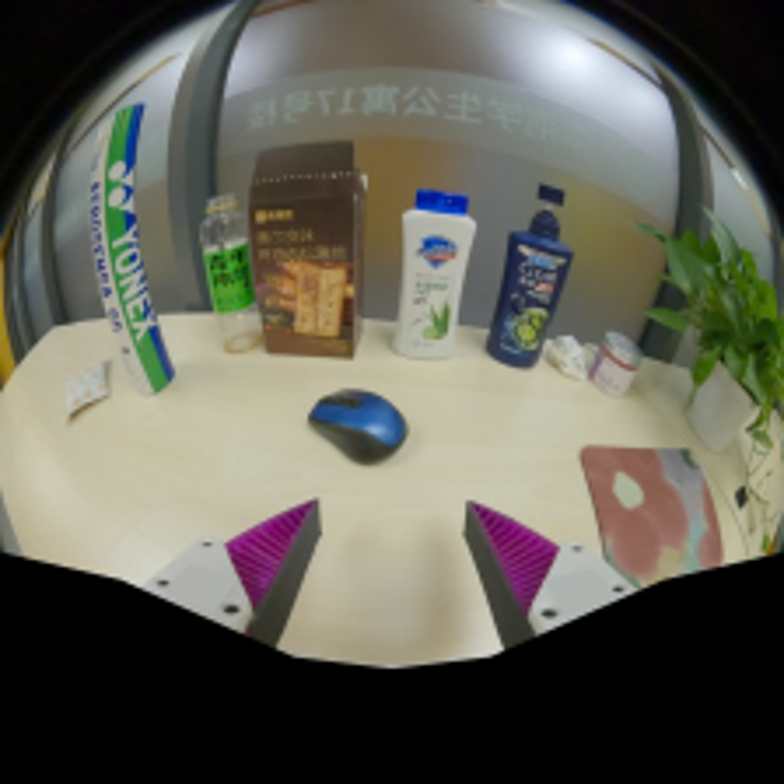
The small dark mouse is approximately 50 mm in width.
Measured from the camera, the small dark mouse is 247 mm away.
